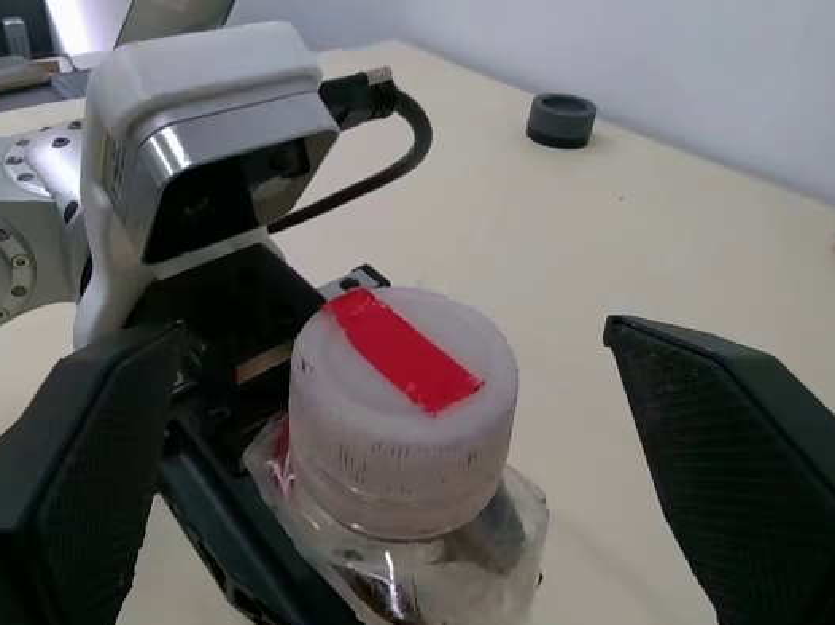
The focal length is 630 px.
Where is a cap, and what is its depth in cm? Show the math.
Location: (396, 469)
Opposite edges: (289, 408), (513, 420)
Size in pixels = sqrt((513 - 289)^2 + (420 - 408)^2) = 224 px
Actual size: about 4.1 cm
Depth = focal length * actual size / size in pixels = 630 * 4.1 / 224 = 11.5 cm
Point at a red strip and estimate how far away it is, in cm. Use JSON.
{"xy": [400, 352], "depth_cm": 11.7}
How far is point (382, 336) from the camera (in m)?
0.121
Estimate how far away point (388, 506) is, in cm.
11.1
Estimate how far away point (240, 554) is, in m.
0.126
